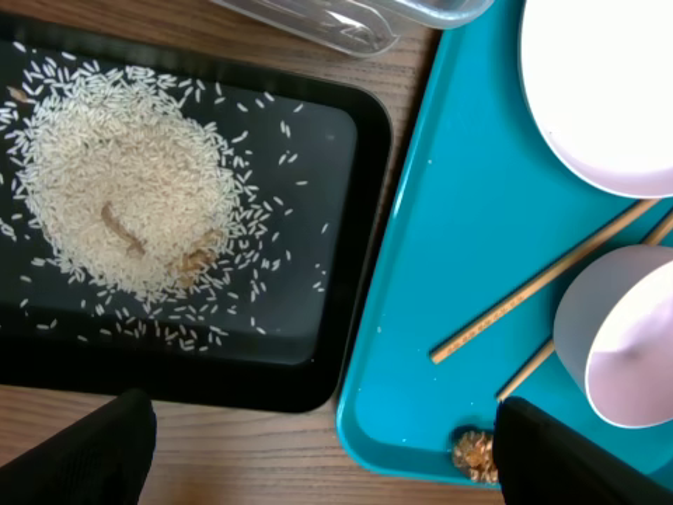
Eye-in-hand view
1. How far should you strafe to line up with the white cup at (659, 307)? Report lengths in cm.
Right by 23.4 cm.
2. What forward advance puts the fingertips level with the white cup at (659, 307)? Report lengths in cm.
19.8 cm.
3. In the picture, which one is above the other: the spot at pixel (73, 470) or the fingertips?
The fingertips.
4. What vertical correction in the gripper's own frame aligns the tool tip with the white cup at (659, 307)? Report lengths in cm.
Down by 10.1 cm.
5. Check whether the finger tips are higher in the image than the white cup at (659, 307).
No.
